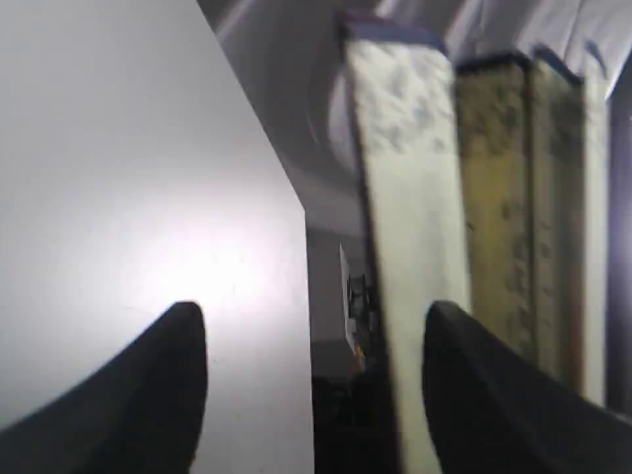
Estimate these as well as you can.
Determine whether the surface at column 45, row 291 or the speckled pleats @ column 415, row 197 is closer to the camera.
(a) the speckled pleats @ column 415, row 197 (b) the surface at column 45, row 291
a
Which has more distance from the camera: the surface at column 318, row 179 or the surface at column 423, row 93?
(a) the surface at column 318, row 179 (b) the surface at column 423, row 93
a
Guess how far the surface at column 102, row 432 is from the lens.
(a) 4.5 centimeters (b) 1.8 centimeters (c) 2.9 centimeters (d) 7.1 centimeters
d
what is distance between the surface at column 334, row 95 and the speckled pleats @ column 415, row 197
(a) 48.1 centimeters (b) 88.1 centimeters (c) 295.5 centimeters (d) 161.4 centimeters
d
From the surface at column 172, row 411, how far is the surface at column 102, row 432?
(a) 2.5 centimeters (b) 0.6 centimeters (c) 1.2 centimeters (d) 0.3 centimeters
a
